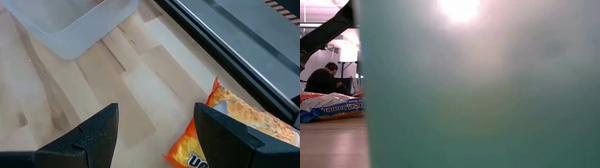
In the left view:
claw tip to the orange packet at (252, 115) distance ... 14.6 centimeters
